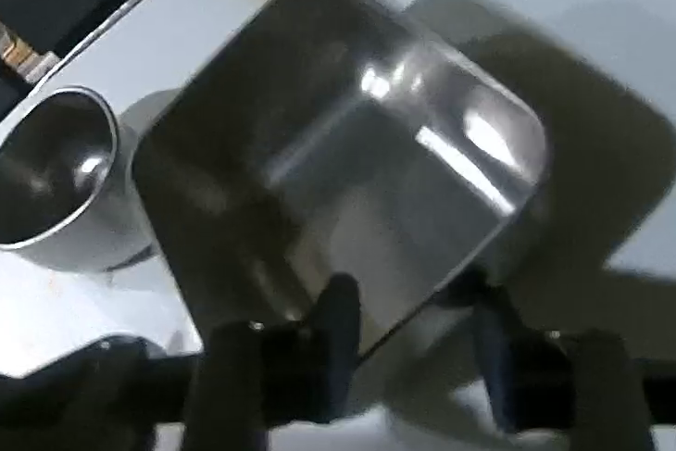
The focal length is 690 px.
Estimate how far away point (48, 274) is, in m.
0.30
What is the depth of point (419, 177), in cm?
18.8
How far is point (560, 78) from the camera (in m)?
0.22
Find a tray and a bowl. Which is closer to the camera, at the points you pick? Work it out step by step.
Tray: at (344, 143), depth ≈ 20.5 cm
Bowl: at (57, 180), depth ≈ 30.0 cm
Comparison: 20.5 < 30.0
Answer: tray
